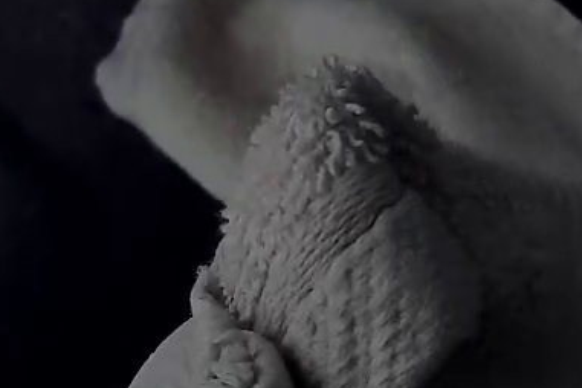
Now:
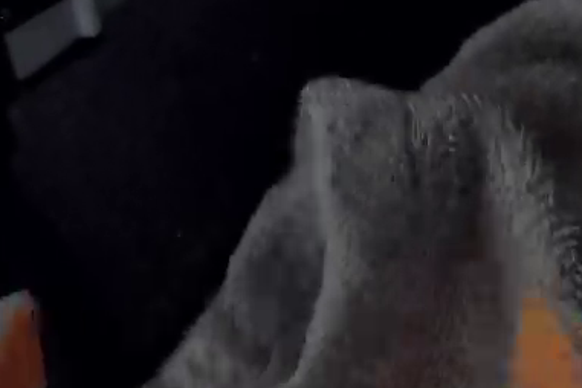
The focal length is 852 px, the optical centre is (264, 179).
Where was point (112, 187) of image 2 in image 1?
[52, 60]
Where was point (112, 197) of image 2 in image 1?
[52, 67]
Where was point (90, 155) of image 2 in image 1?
[35, 45]
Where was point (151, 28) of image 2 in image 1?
out of view
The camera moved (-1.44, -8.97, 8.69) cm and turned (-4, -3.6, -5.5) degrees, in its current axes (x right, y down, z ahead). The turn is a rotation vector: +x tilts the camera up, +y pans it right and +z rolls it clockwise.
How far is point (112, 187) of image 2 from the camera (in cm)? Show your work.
Same point in image 1: (52, 60)
Lens distortion: too large to triangulate
Depth ≈ 28.2 cm
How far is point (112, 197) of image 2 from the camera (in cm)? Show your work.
Same point in image 1: (52, 67)
Lens distortion: too large to triangulate
Depth ≈ 28.1 cm
